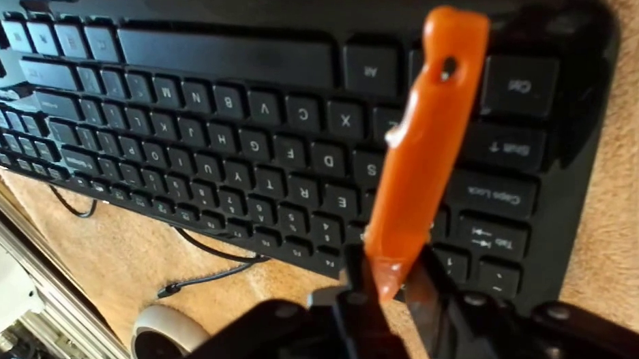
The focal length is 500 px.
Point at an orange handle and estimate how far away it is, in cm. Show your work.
Position in the image: (423, 140)
Edge pixels: (387, 142), (453, 165)
Span in pixels = sqrt((453 - 387)^2 + (165 - 142)^2) = 70 px
Physical span ≈ 1.8 cm
Distance from the camera = focal length * physical span / span in pixels = 500 * 1.8 / 70 = 12.9 cm
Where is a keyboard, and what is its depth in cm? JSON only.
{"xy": [198, 105], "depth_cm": 22.5}
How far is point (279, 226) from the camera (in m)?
0.248
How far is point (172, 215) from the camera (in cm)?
30.5
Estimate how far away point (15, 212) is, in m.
0.594
